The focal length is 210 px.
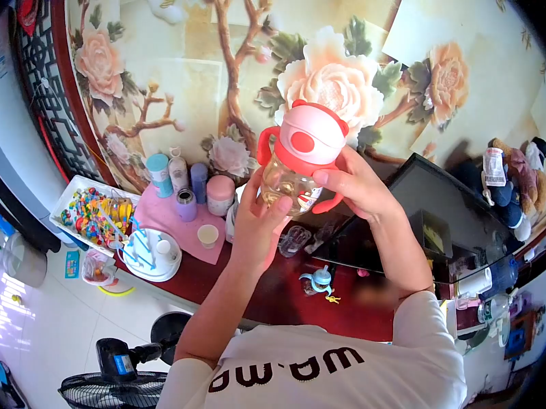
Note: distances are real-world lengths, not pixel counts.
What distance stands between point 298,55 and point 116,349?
87.4cm

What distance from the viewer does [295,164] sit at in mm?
206

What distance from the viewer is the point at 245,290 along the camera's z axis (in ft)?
0.89

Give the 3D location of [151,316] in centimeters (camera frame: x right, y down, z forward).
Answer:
(-72.6, 68.8, 98.4)

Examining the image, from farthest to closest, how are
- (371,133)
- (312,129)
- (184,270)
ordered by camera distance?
(184,270)
(371,133)
(312,129)

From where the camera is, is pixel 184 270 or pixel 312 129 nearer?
pixel 312 129

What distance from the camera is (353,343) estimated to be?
0.23 meters

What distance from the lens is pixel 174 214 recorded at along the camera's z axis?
77.5cm

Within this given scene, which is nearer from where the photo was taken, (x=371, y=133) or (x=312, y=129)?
(x=312, y=129)

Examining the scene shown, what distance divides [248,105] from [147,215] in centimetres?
57.8

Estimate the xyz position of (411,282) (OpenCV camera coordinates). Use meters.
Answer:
(0.216, 0.120, 0.256)

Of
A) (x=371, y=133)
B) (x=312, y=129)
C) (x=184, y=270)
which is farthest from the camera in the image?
(x=184, y=270)

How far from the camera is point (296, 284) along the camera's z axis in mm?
751

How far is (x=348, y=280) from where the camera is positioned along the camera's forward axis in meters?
0.80

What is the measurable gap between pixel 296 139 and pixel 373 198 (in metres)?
0.10

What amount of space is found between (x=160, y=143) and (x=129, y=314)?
3.520 feet

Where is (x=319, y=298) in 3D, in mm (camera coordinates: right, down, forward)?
(182, 359, 733)

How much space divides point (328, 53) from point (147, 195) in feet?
2.69

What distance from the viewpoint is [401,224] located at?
238 millimetres

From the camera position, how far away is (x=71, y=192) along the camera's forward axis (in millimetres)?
890

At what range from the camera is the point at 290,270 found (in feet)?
2.60

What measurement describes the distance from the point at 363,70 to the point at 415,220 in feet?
2.87
